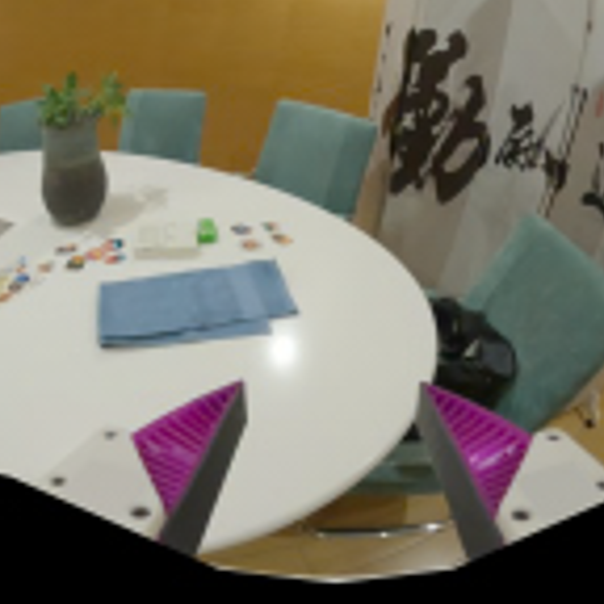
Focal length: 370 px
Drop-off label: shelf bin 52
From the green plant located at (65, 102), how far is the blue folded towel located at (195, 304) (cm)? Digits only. 58.9
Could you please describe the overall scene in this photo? A gripper with magenta ridged fingers is held over a round table in an indoor room. Several items rest on the tabletop, and upholstered chairs are arranged around it. Behind them are a warm-toned wall and a panel with large black brush-style calligraphy.
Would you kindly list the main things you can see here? I can see a white table, teal chairs, a plant in a dark vase, a folded blue cloth, a pale box, a small green item, scattered small colourful pieces, a black item on a chair and a calligraphy panel.
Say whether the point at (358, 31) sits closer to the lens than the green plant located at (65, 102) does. No.
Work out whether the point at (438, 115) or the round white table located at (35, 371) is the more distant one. point at (438, 115)
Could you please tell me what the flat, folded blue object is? It is a folded piece of cloth that looks like a towel.
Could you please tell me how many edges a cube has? Twelve edges
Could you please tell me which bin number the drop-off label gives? The label gives bin number 52.
